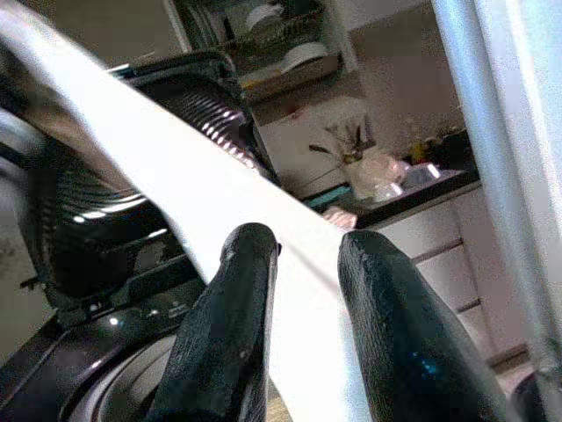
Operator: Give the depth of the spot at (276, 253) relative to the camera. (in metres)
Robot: 0.093
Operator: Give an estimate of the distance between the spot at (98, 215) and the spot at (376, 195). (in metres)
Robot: 0.686
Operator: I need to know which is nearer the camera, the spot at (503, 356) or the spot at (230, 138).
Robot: spot at (230, 138)
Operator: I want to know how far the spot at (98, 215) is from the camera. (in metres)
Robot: 0.644
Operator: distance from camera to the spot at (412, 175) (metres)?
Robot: 0.985
